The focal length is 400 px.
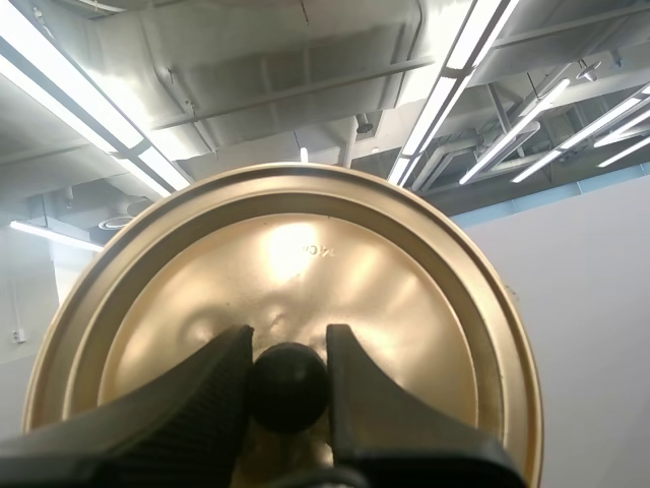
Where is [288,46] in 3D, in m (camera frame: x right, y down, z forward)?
(-0.218, -0.993, 1.983)

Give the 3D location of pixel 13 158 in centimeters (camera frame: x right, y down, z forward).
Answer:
(-181.7, -48.5, 223.0)

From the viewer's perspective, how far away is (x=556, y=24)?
7.916ft

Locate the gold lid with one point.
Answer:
(284, 294)

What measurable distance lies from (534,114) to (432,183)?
1.865m

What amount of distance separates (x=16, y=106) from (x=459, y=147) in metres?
4.396

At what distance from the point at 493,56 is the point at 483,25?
71.1 cm

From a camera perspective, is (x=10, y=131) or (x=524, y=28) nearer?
(x=10, y=131)

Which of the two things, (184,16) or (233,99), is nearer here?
(184,16)

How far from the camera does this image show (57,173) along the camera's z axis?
8.251 ft

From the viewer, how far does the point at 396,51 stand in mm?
2235

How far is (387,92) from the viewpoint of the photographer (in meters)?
2.673

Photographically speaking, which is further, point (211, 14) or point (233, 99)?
point (233, 99)

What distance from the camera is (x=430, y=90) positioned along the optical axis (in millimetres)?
2543

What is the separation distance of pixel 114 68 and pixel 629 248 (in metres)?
2.165

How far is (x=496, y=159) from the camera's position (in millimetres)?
5042

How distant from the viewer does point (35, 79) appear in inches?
58.76

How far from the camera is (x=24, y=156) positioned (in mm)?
2238
